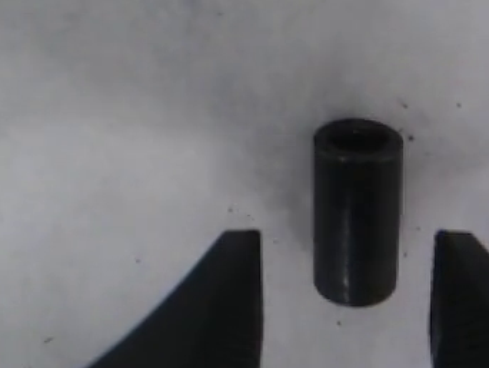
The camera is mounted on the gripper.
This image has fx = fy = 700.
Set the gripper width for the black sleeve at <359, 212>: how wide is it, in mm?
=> Probably around 17 mm.
